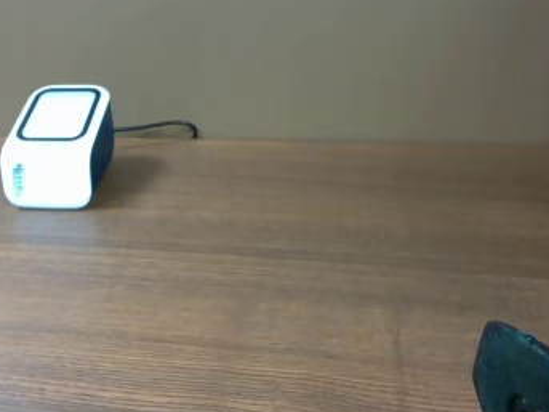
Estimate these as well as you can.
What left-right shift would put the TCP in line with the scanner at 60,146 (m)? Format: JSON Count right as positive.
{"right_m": -0.160}
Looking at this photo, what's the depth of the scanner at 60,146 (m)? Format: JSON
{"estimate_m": 0.491}
